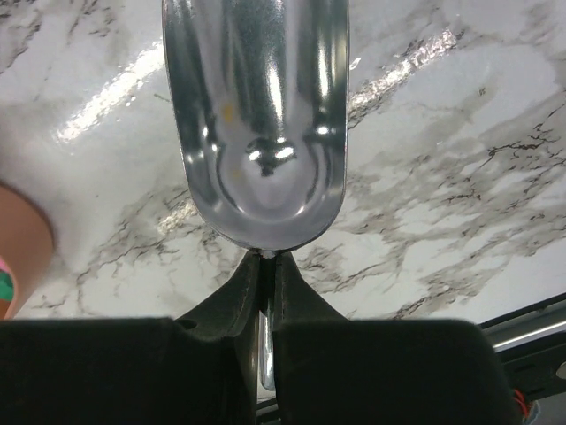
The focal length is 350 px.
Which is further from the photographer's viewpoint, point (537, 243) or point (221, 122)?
point (537, 243)

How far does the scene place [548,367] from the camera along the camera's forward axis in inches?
11.19

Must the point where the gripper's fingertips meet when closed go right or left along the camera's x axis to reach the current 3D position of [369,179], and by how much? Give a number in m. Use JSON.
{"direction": "right", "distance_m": 0.054}

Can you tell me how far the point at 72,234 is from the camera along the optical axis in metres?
0.220

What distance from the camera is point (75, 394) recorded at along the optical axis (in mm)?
30

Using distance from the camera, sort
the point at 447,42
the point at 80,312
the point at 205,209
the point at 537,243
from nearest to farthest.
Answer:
1. the point at 205,209
2. the point at 447,42
3. the point at 537,243
4. the point at 80,312

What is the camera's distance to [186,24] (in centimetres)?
10.6

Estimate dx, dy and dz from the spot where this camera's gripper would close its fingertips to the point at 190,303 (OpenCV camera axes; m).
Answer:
(-0.063, 0.045, 0.105)

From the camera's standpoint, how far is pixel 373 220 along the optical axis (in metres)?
0.215

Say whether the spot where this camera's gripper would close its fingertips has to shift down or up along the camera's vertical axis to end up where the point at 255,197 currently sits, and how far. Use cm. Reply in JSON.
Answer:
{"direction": "up", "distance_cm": 2.6}

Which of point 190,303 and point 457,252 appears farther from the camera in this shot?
point 190,303

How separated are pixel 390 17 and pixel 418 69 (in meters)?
0.028

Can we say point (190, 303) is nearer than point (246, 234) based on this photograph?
No

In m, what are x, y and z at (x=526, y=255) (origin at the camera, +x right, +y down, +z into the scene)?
(0.162, 0.028, 0.231)

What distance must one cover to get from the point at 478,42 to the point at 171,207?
184 millimetres

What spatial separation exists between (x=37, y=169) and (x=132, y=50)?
0.093 meters

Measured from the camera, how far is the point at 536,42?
162 millimetres

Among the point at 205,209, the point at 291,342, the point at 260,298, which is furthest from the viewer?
the point at 205,209

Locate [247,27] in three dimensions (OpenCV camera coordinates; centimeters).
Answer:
(-1.2, -5.8, 10.8)

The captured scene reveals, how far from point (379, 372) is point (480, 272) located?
0.244 metres

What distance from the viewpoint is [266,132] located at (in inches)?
4.85

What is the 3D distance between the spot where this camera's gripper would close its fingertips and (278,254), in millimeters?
13

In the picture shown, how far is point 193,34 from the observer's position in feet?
0.353

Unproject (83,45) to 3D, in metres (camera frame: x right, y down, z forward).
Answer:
(-0.095, -0.080, 0.162)

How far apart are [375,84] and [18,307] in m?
0.234

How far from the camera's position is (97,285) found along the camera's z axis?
24.4 centimetres
